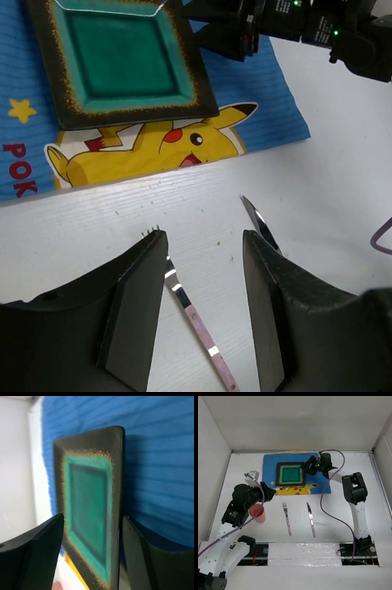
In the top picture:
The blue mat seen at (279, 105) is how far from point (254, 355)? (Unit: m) Around 0.375 meters, point to point.
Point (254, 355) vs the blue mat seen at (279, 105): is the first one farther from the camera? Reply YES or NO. NO
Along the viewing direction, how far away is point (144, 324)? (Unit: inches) 4.1 inches or so.
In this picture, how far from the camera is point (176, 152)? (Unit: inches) That's 16.3 inches.
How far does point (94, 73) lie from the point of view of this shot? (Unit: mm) Roughly 392 millimeters.
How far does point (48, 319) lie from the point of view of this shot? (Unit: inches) Close to 1.8 inches.
